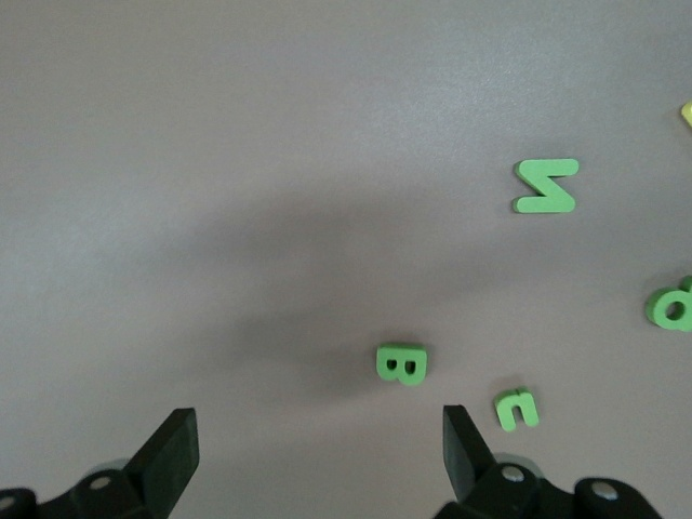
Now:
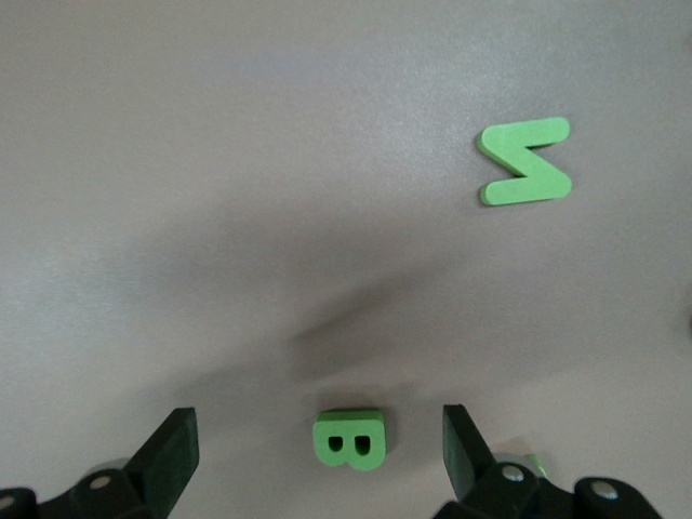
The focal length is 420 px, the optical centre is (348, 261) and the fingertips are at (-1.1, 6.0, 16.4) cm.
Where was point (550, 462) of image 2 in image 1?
[539, 393]
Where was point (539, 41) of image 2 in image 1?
[565, 106]
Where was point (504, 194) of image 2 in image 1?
[529, 206]
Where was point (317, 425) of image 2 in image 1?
[380, 350]
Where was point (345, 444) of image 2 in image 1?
[398, 365]
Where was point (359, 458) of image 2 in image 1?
[407, 376]
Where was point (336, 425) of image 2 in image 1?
[393, 351]
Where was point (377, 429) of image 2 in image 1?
[422, 357]
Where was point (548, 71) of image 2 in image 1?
[569, 126]
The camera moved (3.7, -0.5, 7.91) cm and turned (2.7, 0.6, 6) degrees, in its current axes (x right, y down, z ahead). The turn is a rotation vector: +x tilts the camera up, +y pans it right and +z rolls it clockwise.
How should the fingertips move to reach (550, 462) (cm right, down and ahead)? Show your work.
Match in image 1: (539, 393)
Lens distortion: small
With the camera's turn undone = (539, 393) rotated by (-2.7, -0.6, -6) degrees = (550, 394)
Shift in y = 394 - 462 = -68 px
Pixels from centre = 394 - 261 = 133 px
Depth = (focal length * move down - pixels from centre * move ahead) / shift = (420 * (-0.5) - 133 * 7.91) / (-68) = (-210 - 1052.03) / (-68) = -1262.03 / (-68) = 18.6 cm
Right of the camera ≈ 9.0 cm
Down from the camera ≈ 9.0 cm
From the fingertips = (right, down, depth) - fingertips = (9.0, 9.0, 18.6) - (-1.1, 6.0, 16.4) = (10.1, 3.0, 2.2) cm
Would the fingertips close on that exact spot? no
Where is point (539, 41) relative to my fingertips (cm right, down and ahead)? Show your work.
Match in image 1: (565, 106)
Lens distortion: small
With the camera's turn undone = (565, 106) rotated by (-2.7, -0.6, -6) degrees = (540, 108)
Shift in y = 108 - 41 = 67 px
Pixels from centre = 108 - 261 = -153 px
Depth = (focal length * move down - pixels from centre * move ahead) / shift = (420 * (-0.5) - (-153) * 7.91) / 67 = (-210 - (-1210.23)) / 67 = 1000.23 / 67 = 14.9 cm
Right of the camera ≈ 6.9 cm
Down from the camera ≈ -7.9 cm
From the fingertips = (right, down, depth) - fingertips = (6.9, -7.9, 14.9) - (-1.1, 6.0, 16.4) = (8.0, -13.9, -1.5) cm
Would the fingertips close on that exact spot? no
